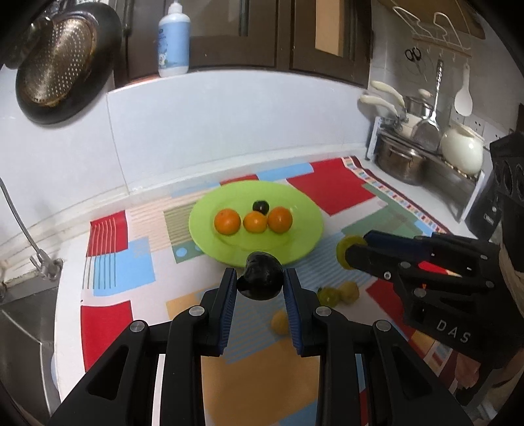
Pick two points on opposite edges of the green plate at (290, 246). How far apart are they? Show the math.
Real size: about 21.5 cm
Edge pixels: (189, 226), (322, 219)
Size in the image = sqrt((322 - 189)^2 + (226 - 219)^2) = 133 px
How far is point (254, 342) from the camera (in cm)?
18.9
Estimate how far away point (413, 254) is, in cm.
11.5
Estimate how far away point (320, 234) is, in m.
0.295
